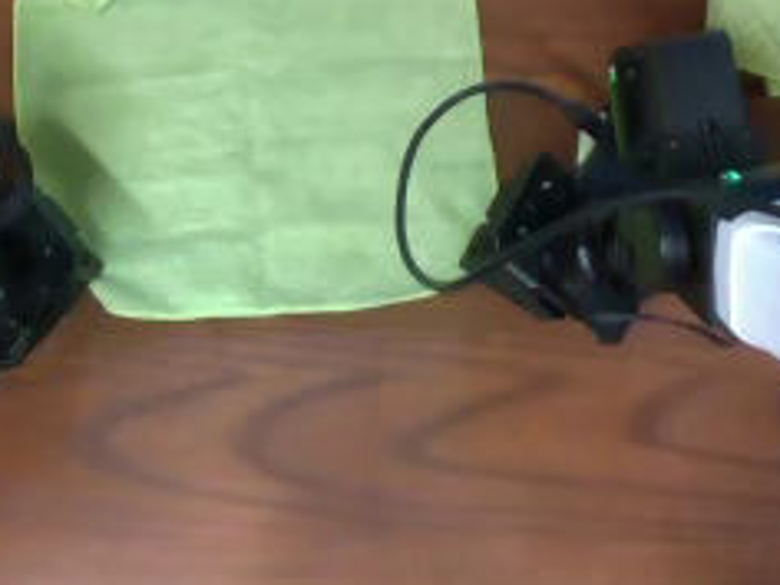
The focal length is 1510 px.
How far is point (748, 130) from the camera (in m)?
0.718
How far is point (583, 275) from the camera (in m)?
0.792
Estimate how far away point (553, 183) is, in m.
0.822
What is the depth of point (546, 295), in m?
0.819
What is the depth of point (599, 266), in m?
0.778
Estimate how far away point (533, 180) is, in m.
0.815
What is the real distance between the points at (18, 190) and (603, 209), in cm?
31.2
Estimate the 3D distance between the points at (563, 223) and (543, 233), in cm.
1.5
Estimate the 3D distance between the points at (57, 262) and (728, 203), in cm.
35.1
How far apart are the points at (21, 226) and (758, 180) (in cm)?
38.2
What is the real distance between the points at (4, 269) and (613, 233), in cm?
31.7
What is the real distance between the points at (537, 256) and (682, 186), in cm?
15.1
